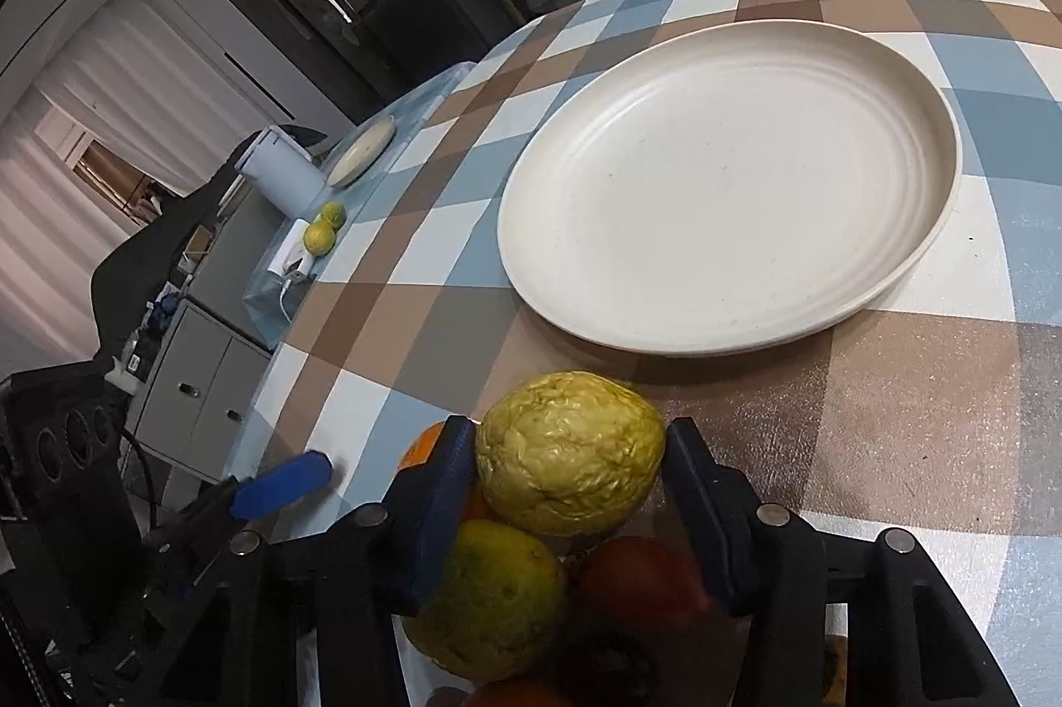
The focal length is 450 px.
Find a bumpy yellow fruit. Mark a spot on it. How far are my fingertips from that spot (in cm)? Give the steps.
Where the fingertips would meet: pixel (573, 443), depth ≈ 12.9 cm
Bumpy yellow fruit: pixel (568, 454), depth ≈ 10.2 cm
Forward = object depth - fingertip depth = 10.2 - 12.9 = -2.7 cm
Right of the fingertips ≈ -0.1 cm
Down from the fingertips ≈ -0.5 cm
Distance = √(forward² + right² + down²) = √((-2.7)² + (-0.1)² + (-0.5)²) = 2.7 cm
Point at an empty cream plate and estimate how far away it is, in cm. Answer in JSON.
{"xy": [725, 188], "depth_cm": 17.8}
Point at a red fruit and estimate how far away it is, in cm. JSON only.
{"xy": [637, 571], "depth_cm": 9.8}
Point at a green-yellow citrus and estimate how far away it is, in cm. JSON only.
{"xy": [495, 604], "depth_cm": 9.3}
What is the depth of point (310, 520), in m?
0.21
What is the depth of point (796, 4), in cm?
23.6
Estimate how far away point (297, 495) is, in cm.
19.7
